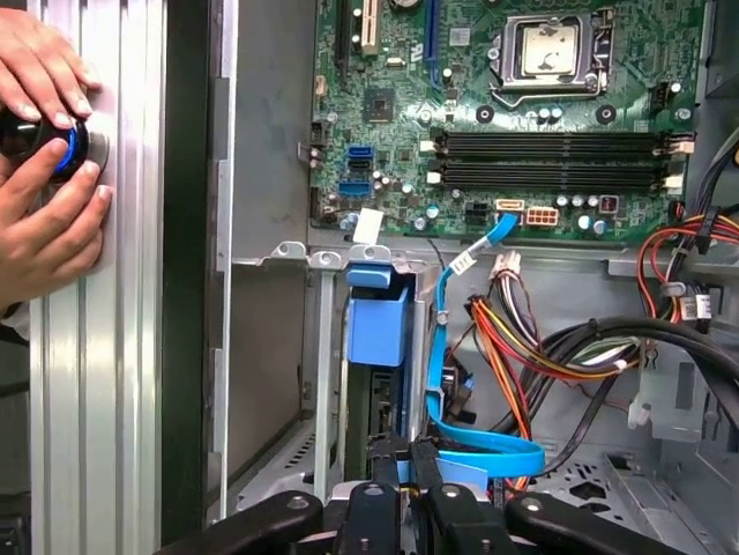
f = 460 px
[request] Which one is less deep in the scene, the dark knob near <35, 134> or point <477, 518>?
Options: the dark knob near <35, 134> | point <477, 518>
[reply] point <477, 518>
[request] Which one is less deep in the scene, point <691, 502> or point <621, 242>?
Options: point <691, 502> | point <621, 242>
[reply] point <691, 502>
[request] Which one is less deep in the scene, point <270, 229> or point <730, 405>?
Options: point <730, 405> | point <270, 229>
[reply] point <730, 405>
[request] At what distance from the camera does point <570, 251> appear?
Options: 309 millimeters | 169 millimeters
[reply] 309 millimeters
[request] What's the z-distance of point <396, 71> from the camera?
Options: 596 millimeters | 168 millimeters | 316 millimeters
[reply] 316 millimeters
